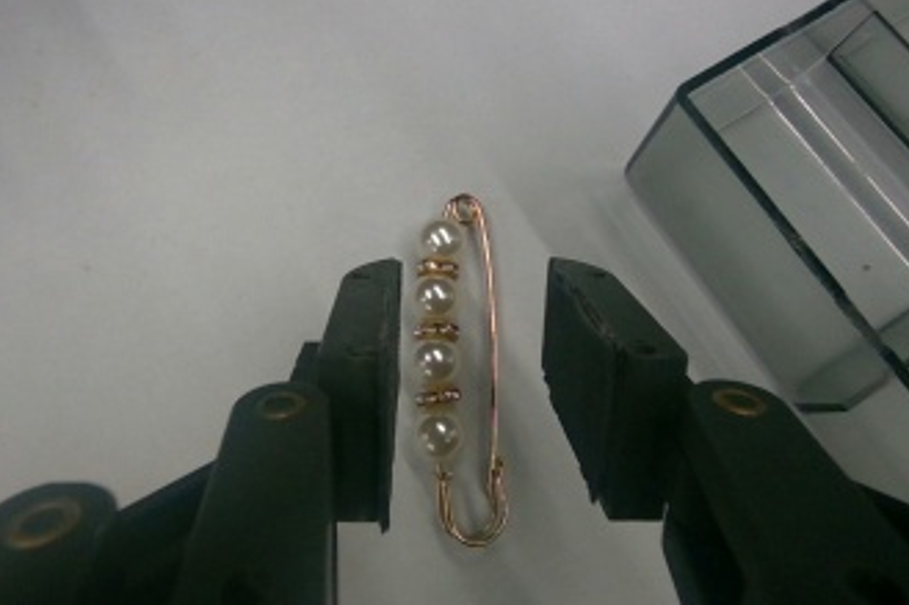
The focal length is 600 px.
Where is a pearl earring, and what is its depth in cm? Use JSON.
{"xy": [443, 236], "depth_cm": 14.0}
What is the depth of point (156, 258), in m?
0.145
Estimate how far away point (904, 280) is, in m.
0.137
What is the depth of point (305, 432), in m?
0.064
